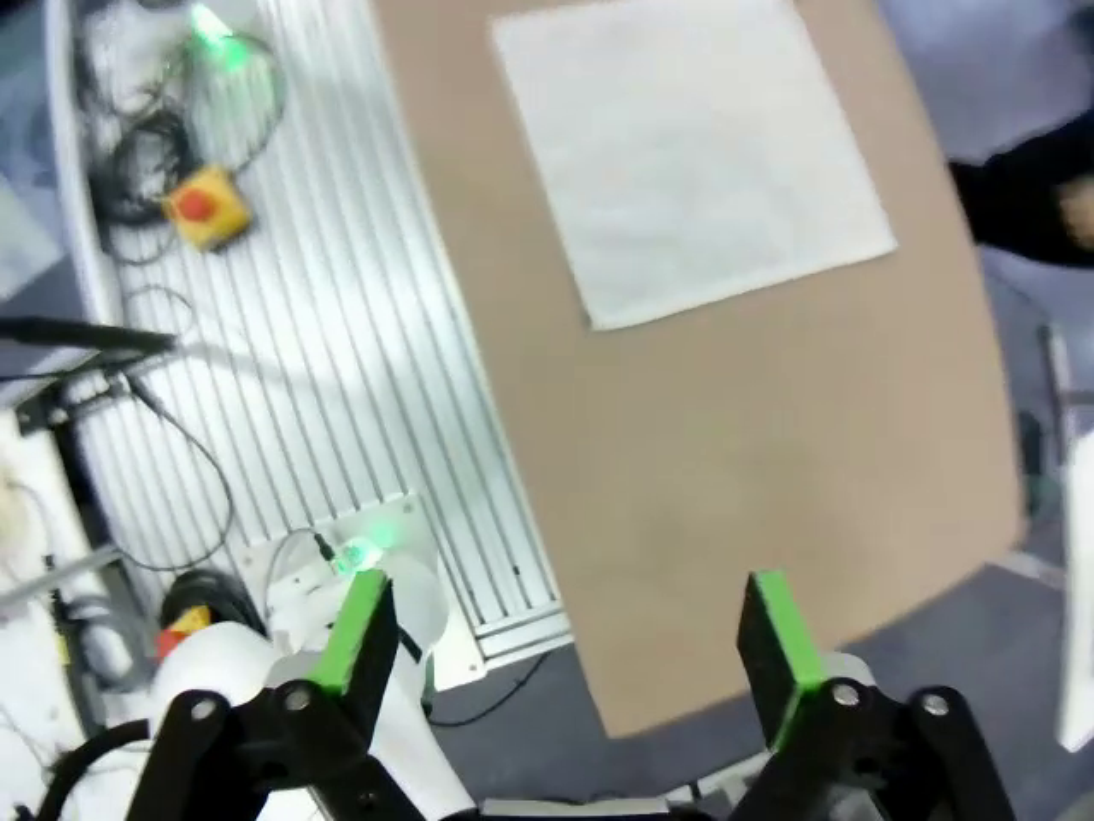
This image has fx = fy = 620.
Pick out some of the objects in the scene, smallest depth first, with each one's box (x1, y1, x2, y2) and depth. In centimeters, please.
- yellow emergency stop button: [164, 166, 251, 250], 56.1 cm
- white cloth: [492, 0, 896, 330], 56.2 cm

